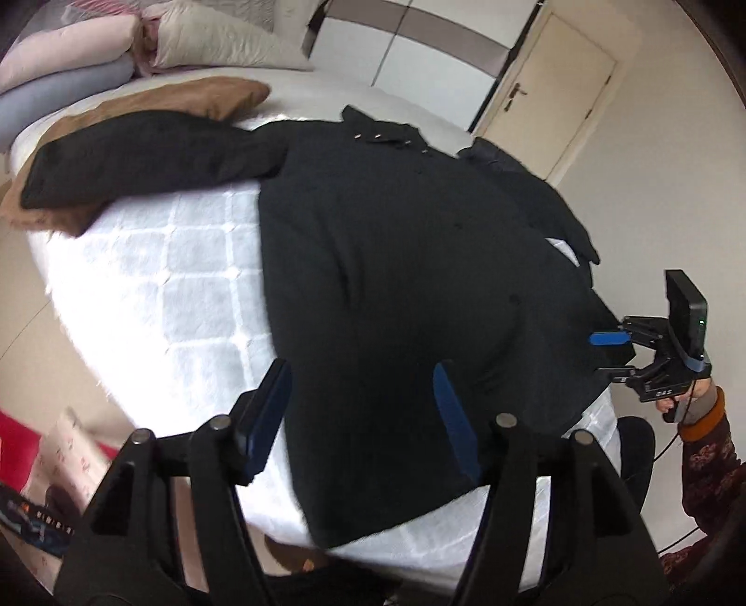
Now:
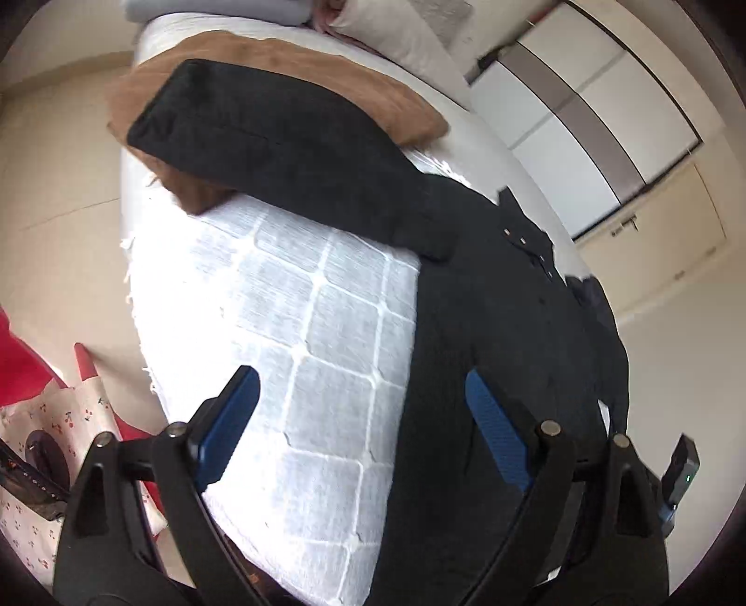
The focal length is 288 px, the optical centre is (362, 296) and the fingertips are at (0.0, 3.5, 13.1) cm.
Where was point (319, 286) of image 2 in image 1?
[170, 233]
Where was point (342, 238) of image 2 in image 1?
[185, 196]
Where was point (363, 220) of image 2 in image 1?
[184, 172]
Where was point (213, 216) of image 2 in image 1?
[91, 229]
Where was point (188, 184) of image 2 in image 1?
[66, 214]
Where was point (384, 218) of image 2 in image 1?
[207, 165]
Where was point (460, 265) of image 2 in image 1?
[297, 173]
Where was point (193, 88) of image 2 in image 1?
[50, 157]
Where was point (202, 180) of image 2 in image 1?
[75, 208]
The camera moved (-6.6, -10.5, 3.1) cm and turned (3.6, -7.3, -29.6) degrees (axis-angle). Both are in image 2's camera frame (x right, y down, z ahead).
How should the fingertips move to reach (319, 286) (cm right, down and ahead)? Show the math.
Same point in image 1: (170, 233)
Lens distortion: too large to triangulate
Estimated depth ≈ 20.1 cm
Right of the camera = (x - centre x) * depth / focal length = (319 - 362) * 20.1 / 288 = -3.0 cm
Down from the camera = (y - centre y) * depth / focal length = (286 - 296) * 20.1 / 288 = -0.7 cm
Offset = (right, down, depth) - fingertips = (-3.0, -0.7, 20.1) - (0.0, 3.5, 13.1) = (-3.0, -4.2, 7.0) cm
Is that point where the fingertips would close? no
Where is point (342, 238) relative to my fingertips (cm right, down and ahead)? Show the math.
Same point in image 1: (185, 196)
Lens distortion: too large to triangulate
Estimated depth ≈ 23.4 cm
Right of the camera = (x - centre x) * depth / focal length = (342 - 362) * 23.4 / 288 = -1.6 cm
Down from the camera = (y - centre y) * depth / focal length = (238 - 296) * 23.4 / 288 = -4.7 cm
Offset = (right, down, depth) - fingertips = (-1.6, -4.7, 23.4) - (0.0, 3.5, 13.1) = (-1.6, -8.2, 10.3) cm
Is that point where the fingertips would close? no
